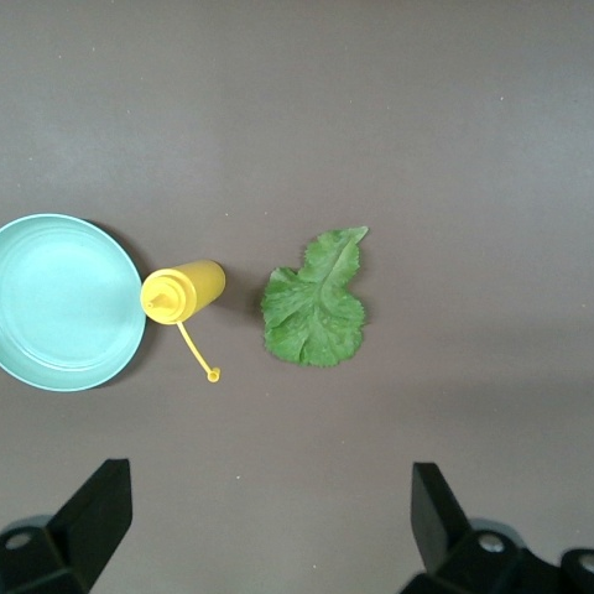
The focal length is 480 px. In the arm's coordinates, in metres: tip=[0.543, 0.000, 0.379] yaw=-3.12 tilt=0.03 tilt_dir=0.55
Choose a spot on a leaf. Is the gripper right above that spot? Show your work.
Leaf: at (313, 318)
Spot straight below the gripper: (304, 308)
Gap right in the picture: about 0.010 m
Gap up in the picture: about -0.012 m
Picture right, in the arm's axes = (cos(yaw), sin(yaw)) = (cos(-3.12), sin(-3.12)) = (-1.000, -0.022)
Picture up, in the arm's axes = (-sin(yaw), cos(yaw)) = (0.022, -1.000)
Move = gap right * picture right + gap up * picture up = 0.010 * (-1.000, -0.022) + (-0.012) * (0.022, -1.000) = (-0.010, 0.012) m
New position = tip + move = (0.543, 0.000) + (-0.010, 0.012) = (0.533, 0.012) m
Distance to move = sqrt((-0.010)^2 + 0.012^2) = 0.016 m
Lined up (within 0.02 m)? 0.016 < 0.02, so yes
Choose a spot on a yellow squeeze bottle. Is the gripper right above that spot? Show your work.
Yellow squeeze bottle: at (178, 291)
Spot straight below the gripper: (304, 308)
Gap right in the picture: about -0.098 m
Gap up in the picture: about 0.036 m
Picture right, in the arm's axes = (cos(yaw), sin(yaw)) = (cos(-3.12), sin(-3.12)) = (-1.000, -0.022)
Picture up, in the arm's axes = (-sin(yaw), cos(yaw)) = (0.022, -1.000)
Move = gap right * picture right + gap up * picture up = -0.098 * (-1.000, -0.022) + 0.036 * (0.022, -1.000) = (0.099, -0.034) m
New position = tip + move = (0.543, 0.000) + (0.099, -0.034) = (0.642, -0.034) m
Distance to move = sqrt(0.099^2 + (-0.034)^2) = 0.105 m
Lined up (within 0.02 m)? 0.105 >= 0.02, so no
